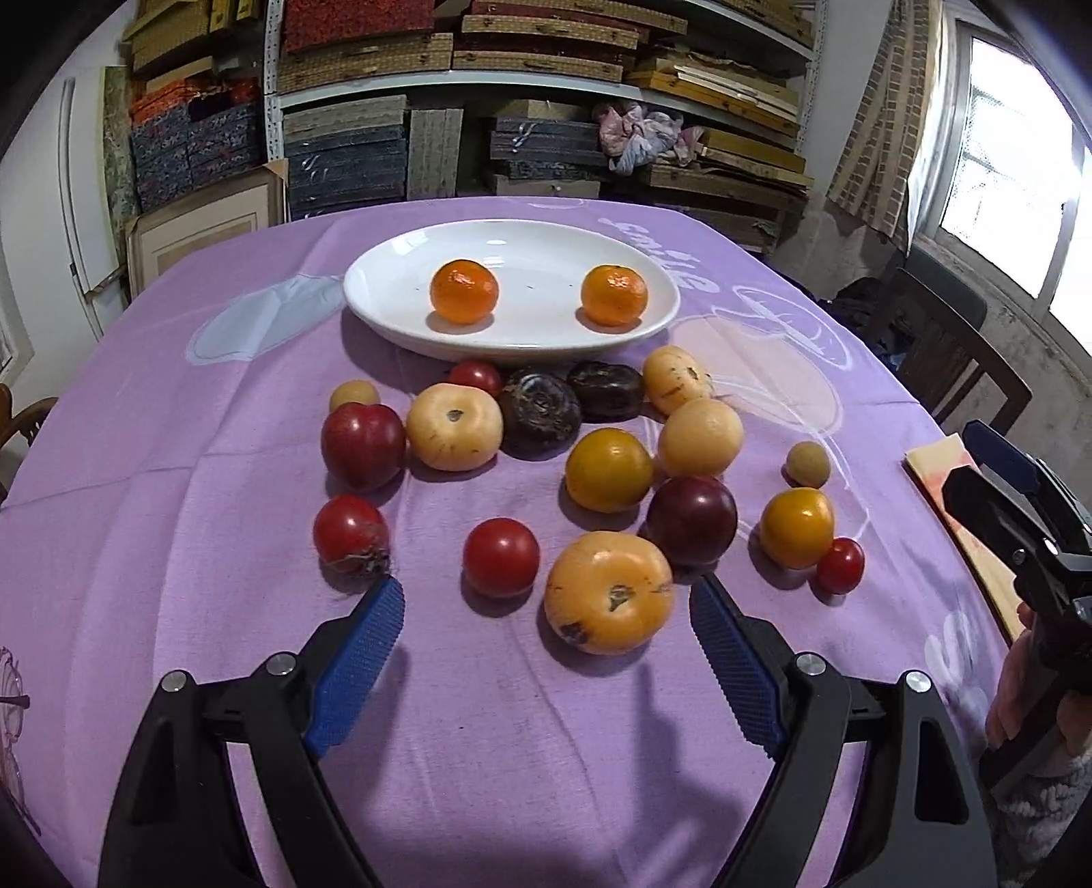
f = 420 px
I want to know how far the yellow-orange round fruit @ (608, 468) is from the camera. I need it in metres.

That's 0.173 metres.

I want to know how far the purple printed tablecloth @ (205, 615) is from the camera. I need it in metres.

That's 0.131 metres.

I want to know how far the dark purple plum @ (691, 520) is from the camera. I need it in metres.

That's 0.160 metres.

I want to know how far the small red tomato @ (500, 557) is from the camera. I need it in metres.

That's 0.145 metres.

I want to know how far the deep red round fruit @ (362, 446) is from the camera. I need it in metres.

That's 0.165 metres.

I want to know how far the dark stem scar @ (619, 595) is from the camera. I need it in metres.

That's 0.133 metres.

